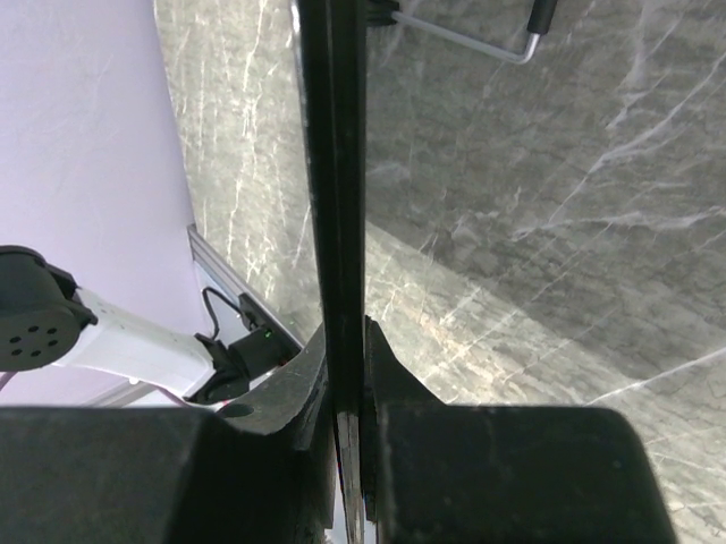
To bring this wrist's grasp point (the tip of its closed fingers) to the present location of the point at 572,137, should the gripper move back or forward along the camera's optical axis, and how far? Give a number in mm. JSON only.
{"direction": "forward", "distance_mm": 83}

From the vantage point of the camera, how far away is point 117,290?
777 millimetres

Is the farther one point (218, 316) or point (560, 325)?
point (218, 316)

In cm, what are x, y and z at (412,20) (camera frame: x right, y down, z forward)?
(2.5, -15.7, 27.9)

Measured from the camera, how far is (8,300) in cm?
32.9

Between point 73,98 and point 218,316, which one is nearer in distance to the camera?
point 73,98

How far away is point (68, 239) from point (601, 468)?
0.807m

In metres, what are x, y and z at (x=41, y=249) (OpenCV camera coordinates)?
(-0.494, -0.030, 0.660)

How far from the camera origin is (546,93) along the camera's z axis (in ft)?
0.767

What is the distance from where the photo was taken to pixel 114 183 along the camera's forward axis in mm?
676

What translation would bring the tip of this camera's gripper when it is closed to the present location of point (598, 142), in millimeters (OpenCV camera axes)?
(120, -83, 74)

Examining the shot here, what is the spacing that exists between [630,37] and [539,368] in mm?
205

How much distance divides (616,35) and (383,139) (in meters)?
0.173

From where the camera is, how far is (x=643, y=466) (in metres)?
0.032

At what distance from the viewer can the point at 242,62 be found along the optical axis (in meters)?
0.452

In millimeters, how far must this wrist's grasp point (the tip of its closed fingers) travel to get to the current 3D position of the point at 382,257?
249

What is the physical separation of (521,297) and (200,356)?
1.311ft

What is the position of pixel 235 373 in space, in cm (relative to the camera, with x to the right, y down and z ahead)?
(-18.2, 13.9, 59.4)

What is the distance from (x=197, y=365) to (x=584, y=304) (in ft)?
1.438

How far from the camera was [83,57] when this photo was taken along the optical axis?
569mm

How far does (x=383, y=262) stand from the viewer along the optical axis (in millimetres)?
399

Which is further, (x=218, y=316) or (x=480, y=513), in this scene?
(x=218, y=316)

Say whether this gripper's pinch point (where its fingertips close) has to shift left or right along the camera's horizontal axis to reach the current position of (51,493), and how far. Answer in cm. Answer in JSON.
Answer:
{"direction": "left", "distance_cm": 1.6}

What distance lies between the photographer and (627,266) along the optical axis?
0.774 ft

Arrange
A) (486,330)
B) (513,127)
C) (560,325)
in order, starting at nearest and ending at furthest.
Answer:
(513,127), (560,325), (486,330)

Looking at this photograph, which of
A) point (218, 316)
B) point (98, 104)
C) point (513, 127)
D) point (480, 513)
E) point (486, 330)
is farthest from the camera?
point (218, 316)

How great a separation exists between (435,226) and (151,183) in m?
0.563
